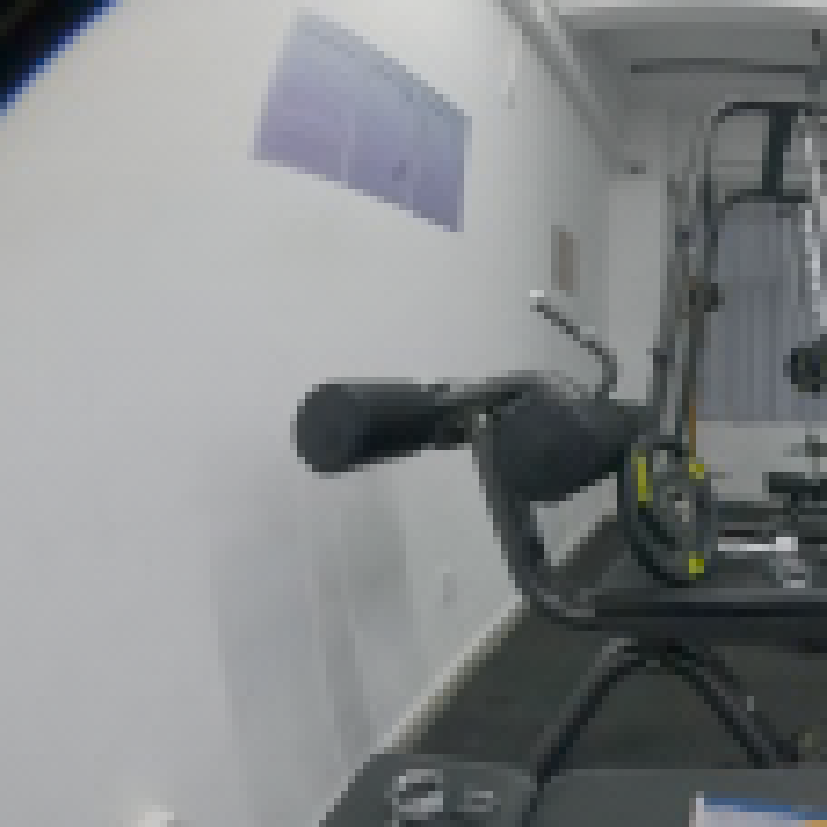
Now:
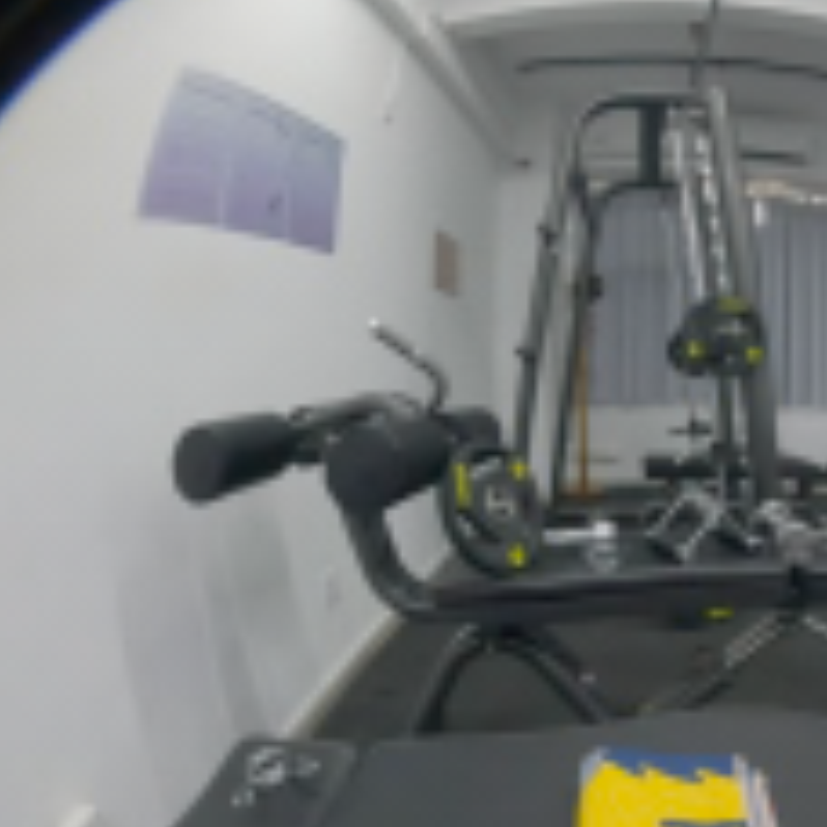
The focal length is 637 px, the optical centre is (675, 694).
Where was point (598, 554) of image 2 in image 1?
[787, 570]
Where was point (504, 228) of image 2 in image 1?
[616, 231]
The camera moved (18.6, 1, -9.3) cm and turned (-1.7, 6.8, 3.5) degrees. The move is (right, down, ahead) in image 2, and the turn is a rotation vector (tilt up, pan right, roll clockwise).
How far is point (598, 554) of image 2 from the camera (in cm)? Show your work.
In image 1: (787, 570)
Lens distortion: small
Corrected for the turn = (787, 570) rotated by (1.7, -6.8, -3.5) degrees = (703, 548)
Shift in x = 703 − 598 = 105 px
Pixels from centre = 703 − 675 = 28 px
Depth = (focal length × move right − pixels from centre × move ahead) ÷ shift = (637 × 18.6 − 28 × (-9.3)) ÷ 105 = (11848.2 − (-260.4)) ÷ 105 = 12108.6 ÷ 105 = 115.3 cm
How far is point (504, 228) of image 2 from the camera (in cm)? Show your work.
In image 1: (616, 231)
Lens distortion: too large to triangulate
Depth ≈ 329.4 cm
